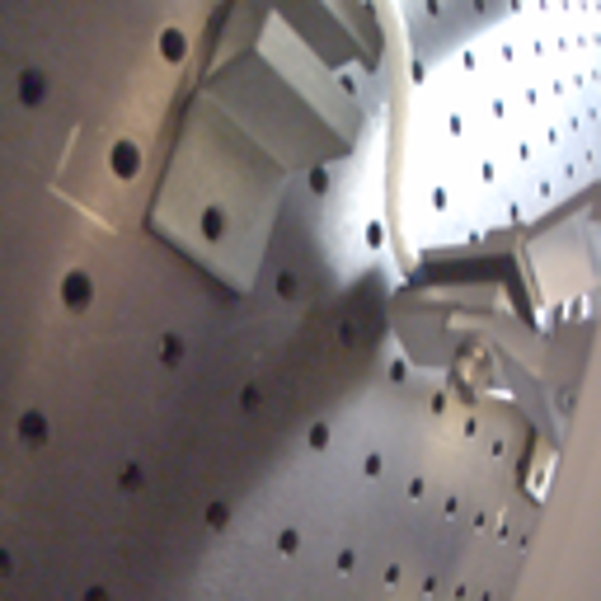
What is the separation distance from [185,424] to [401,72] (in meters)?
0.083

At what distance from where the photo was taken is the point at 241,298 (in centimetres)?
12.2

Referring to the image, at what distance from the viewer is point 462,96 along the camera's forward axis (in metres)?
0.175

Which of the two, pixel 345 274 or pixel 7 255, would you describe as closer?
pixel 7 255

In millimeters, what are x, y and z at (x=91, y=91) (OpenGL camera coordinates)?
(-46, 35, -97)

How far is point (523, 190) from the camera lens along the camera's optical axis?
20.6 cm

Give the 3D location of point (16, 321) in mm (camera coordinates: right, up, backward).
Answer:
(-59, -3, -89)

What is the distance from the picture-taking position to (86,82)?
9.6 centimetres

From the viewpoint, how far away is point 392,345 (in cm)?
15.5

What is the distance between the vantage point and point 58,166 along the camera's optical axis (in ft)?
0.307

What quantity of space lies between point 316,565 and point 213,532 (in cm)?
3.7

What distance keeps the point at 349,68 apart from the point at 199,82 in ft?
0.166

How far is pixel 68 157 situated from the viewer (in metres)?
0.095

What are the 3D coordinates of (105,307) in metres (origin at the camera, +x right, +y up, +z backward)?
(-0.043, -0.001, -0.101)

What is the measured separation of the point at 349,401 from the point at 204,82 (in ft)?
0.260

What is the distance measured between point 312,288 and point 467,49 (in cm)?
10.4

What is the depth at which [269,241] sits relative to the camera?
0.414ft

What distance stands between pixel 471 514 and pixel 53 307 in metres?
0.166

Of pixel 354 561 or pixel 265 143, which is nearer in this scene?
pixel 265 143

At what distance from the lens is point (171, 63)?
0.353ft

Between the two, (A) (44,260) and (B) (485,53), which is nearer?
(A) (44,260)

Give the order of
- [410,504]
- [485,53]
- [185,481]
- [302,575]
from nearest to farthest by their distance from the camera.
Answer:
[185,481] → [302,575] → [410,504] → [485,53]

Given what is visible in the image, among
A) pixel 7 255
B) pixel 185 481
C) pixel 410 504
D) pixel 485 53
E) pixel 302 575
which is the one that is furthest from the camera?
pixel 485 53
